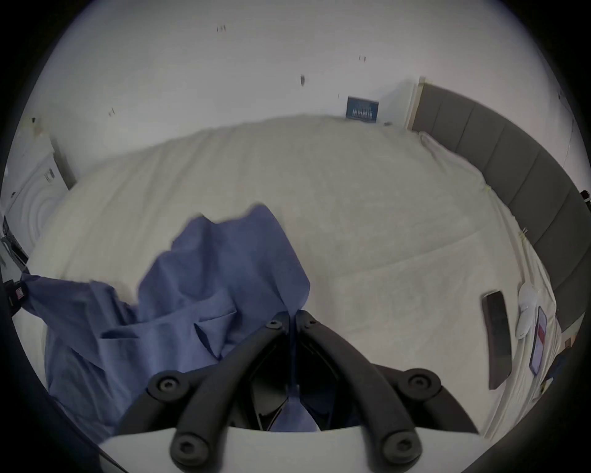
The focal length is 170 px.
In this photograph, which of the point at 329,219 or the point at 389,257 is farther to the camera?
the point at 329,219

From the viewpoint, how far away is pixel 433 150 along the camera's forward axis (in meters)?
0.447

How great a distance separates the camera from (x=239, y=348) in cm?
6.5

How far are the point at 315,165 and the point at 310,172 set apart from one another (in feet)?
0.108

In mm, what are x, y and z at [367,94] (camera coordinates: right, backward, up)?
(353, -622, 699)

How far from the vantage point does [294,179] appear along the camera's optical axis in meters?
0.296

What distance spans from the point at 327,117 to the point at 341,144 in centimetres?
35.3

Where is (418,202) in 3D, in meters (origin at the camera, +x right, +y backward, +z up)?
(0.226, -0.268, 0.064)

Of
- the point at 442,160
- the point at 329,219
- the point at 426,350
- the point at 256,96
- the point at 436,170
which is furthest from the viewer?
the point at 256,96

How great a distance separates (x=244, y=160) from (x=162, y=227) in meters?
0.216

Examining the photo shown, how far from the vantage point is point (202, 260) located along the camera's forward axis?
17.6 centimetres

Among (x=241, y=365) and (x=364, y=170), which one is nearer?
(x=241, y=365)

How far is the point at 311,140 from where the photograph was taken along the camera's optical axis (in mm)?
425

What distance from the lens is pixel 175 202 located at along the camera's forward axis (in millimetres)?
257

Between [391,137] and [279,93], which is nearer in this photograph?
[391,137]

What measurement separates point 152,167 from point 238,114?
465 mm

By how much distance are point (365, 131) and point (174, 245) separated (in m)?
0.655

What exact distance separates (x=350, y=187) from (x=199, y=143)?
0.484 m

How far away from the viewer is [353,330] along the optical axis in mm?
147

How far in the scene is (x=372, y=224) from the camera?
0.758 feet

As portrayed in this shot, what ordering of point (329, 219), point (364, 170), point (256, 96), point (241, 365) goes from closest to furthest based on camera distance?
point (241, 365) → point (329, 219) → point (364, 170) → point (256, 96)

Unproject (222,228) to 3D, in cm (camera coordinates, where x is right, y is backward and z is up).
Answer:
(-9.2, -20.7, 1.0)

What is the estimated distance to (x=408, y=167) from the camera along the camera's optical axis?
355 mm
